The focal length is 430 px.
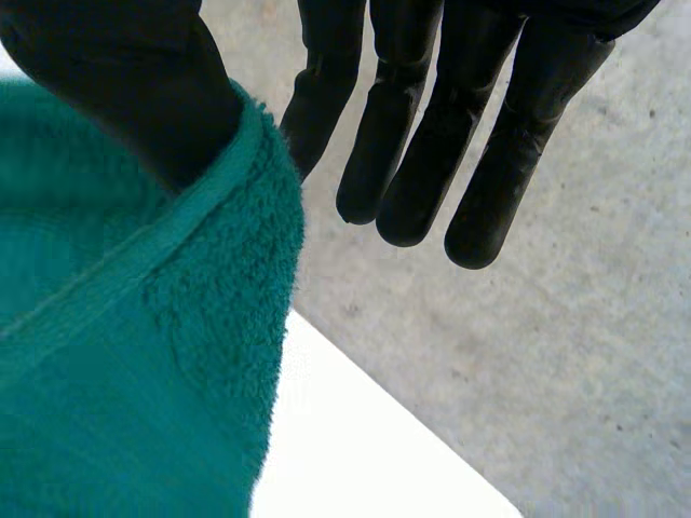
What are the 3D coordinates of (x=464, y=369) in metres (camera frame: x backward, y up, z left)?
(-0.718, -0.193, -0.208)

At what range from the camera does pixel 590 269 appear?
655 millimetres

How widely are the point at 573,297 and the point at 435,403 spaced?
28.6 centimetres

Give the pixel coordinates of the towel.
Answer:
(131, 357)

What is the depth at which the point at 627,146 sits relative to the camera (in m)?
0.629

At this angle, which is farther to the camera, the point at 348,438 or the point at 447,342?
the point at 447,342

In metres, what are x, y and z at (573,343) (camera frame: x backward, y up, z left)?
(-0.668, -0.140, -0.367)

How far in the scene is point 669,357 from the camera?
24.87 inches

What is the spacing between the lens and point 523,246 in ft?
2.230

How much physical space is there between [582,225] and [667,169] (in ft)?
0.447

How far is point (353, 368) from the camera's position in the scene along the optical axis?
745 mm

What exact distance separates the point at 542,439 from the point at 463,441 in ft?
0.413

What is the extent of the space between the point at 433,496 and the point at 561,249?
413mm

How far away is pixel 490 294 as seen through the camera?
69.8 centimetres

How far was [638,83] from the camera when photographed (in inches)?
24.41

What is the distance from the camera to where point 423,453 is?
648 millimetres
